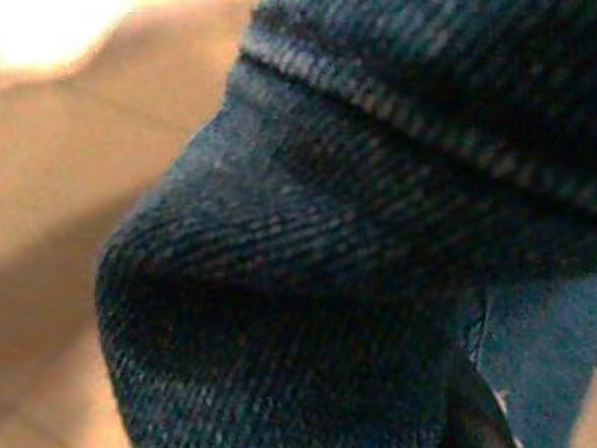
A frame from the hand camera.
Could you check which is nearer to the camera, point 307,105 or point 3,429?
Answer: Point 307,105.
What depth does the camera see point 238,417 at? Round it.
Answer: About 6 cm.
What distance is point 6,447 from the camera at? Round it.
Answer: About 84 cm.
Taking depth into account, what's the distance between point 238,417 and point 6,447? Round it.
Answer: About 93 cm.
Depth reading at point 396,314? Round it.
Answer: About 6 cm.
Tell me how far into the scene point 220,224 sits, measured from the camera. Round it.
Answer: About 6 cm.
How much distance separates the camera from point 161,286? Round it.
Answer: About 6 cm.
